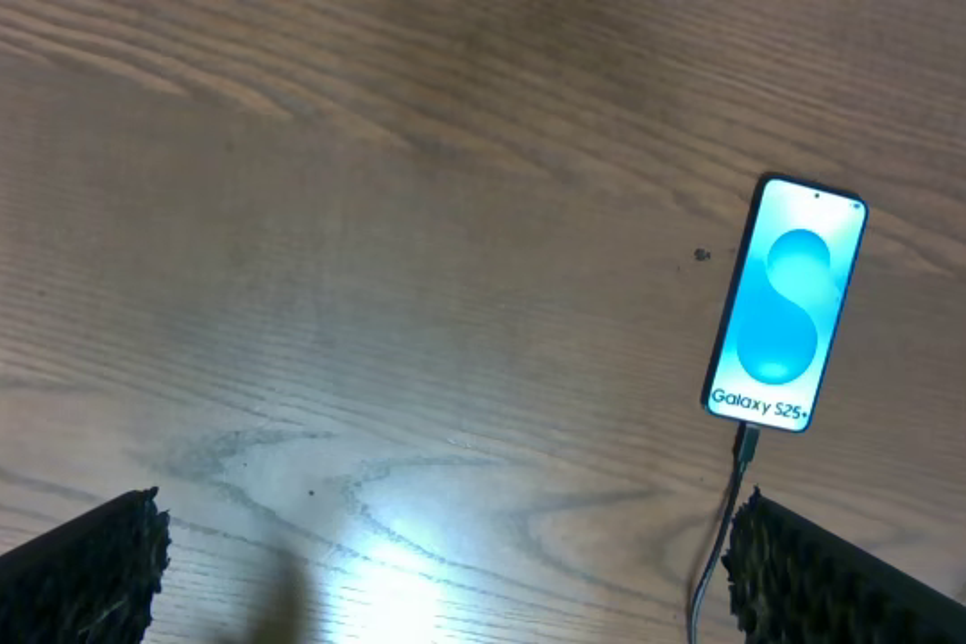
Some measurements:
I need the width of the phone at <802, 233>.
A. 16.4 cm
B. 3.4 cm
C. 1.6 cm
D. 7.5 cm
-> D. 7.5 cm
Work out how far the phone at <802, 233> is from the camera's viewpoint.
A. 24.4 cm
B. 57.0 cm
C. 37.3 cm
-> C. 37.3 cm
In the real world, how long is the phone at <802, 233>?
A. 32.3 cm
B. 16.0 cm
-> B. 16.0 cm
